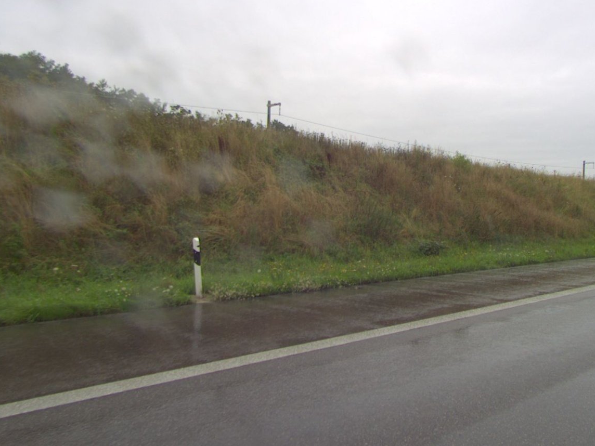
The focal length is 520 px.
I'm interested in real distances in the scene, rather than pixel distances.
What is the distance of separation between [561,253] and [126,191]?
14.6 metres

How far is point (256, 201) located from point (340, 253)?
2999 millimetres

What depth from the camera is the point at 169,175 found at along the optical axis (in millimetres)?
14048

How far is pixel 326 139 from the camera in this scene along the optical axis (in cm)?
2230

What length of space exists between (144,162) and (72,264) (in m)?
3.90

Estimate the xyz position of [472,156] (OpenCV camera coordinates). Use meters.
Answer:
(9.84, -3.58, 28.57)

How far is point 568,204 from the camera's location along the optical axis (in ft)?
99.7

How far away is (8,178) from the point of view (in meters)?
11.4

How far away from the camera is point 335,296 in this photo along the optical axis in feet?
36.6

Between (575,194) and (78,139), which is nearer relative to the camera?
(78,139)

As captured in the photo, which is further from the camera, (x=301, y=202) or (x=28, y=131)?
(x=301, y=202)

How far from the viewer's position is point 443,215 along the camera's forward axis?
804 inches

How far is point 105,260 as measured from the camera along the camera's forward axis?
11.6 metres

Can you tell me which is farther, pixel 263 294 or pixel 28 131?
pixel 28 131

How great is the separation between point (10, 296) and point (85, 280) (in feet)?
4.25

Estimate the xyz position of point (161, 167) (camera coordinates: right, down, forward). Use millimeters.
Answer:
(-3758, -1493, 14455)

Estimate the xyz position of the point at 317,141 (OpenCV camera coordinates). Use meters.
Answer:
(0.89, -3.46, 22.56)

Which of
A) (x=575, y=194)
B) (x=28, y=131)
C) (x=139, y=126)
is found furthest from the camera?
(x=575, y=194)

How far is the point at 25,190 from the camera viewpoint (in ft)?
37.6

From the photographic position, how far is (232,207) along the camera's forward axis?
49.5 feet

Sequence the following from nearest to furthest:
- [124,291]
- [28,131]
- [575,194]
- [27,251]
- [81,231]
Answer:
1. [124,291]
2. [27,251]
3. [81,231]
4. [28,131]
5. [575,194]

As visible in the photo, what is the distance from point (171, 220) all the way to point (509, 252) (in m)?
11.0

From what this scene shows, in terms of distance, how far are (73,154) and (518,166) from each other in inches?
1087
